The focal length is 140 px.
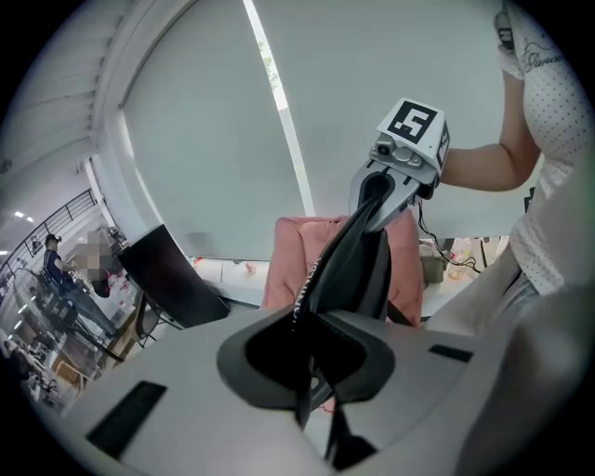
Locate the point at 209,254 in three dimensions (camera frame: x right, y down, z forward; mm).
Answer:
(-925, 184, 1298)

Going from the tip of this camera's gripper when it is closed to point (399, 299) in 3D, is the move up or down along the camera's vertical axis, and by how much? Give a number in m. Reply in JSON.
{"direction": "down", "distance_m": 0.181}

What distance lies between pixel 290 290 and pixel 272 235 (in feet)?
1.364

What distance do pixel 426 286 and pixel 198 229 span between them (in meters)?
1.771

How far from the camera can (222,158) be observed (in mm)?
700

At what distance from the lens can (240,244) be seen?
1079 mm

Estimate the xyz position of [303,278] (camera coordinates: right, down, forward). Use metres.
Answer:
(0.021, 0.215, 0.699)

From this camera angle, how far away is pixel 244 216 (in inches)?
35.57

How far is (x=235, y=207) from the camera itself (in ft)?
2.885

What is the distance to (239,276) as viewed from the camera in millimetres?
1160

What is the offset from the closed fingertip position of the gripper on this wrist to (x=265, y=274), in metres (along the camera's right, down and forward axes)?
(-0.283, 0.258, 0.990)

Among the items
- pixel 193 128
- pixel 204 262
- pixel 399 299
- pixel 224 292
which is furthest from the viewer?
pixel 204 262

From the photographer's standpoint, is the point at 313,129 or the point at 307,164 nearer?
the point at 313,129

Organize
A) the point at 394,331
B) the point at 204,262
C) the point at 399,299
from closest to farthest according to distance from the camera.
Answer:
the point at 394,331 < the point at 399,299 < the point at 204,262

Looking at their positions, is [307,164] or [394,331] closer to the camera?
[394,331]

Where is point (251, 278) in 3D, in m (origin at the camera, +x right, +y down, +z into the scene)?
(-0.398, 0.350, 1.108)

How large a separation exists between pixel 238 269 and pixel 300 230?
2.800ft

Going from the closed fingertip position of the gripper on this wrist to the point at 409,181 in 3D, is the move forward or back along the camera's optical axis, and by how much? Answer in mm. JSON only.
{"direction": "forward", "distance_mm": 38}

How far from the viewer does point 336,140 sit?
0.547 metres

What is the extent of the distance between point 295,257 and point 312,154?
0.500 m

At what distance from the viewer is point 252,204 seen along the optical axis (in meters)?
0.837

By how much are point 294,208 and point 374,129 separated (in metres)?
0.560

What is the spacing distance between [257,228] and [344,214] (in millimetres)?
567

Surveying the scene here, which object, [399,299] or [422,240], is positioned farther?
[422,240]

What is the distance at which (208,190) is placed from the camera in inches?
33.32

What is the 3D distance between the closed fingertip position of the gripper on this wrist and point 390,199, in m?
0.160

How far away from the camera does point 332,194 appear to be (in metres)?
0.696
